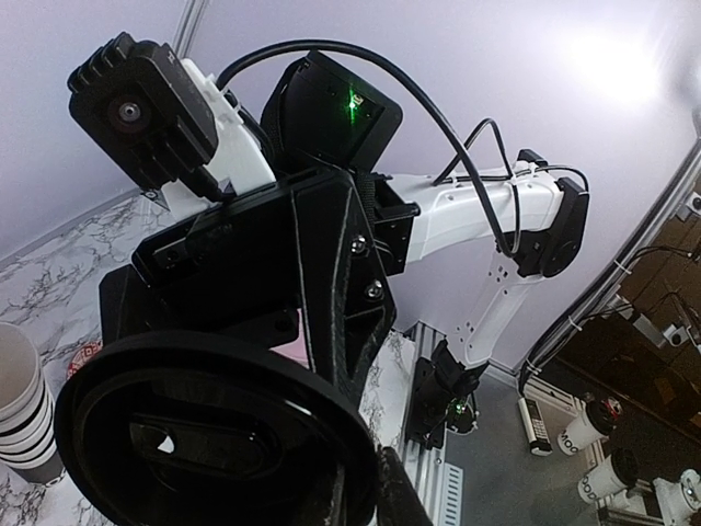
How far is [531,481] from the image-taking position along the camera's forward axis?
56.6cm

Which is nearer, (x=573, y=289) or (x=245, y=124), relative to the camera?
(x=245, y=124)

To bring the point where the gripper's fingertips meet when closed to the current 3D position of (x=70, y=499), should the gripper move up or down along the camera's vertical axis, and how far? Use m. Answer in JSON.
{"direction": "down", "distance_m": 0.195}

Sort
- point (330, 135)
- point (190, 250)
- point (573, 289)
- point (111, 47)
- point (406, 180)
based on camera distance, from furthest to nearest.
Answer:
point (573, 289) > point (406, 180) > point (330, 135) > point (190, 250) > point (111, 47)

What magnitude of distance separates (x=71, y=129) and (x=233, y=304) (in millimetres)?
611

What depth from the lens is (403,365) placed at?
68.7cm

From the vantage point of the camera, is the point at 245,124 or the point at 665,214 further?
the point at 665,214

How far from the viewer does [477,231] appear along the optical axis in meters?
0.312

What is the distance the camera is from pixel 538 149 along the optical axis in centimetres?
60.1

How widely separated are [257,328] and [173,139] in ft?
0.288

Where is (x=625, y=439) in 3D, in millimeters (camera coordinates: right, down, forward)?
(2038, 1285, 2097)

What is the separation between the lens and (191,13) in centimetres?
58.2

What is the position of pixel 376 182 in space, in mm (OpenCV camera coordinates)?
(15, -70, 290)

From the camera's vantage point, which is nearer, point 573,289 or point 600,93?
point 600,93

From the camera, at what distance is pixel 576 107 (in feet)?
1.791

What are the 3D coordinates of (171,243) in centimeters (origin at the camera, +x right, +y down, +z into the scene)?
(-8.2, -1.2, 15.0)

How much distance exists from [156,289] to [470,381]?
51.3 centimetres

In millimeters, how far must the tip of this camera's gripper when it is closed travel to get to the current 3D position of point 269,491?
31

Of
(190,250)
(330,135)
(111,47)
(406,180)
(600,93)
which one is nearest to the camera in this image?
(111,47)

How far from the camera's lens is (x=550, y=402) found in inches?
31.00

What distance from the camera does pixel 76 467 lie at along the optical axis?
0.074 m

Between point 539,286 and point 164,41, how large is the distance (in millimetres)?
932

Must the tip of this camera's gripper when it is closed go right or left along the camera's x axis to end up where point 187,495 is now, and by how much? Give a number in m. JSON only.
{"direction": "left", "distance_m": 0.057}

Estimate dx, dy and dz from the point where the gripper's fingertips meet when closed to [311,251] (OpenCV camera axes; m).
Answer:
(-0.015, -0.059, 0.020)

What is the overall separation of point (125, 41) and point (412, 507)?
14.0 cm

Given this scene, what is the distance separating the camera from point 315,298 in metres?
0.103

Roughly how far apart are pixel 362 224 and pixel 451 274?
2.159 ft
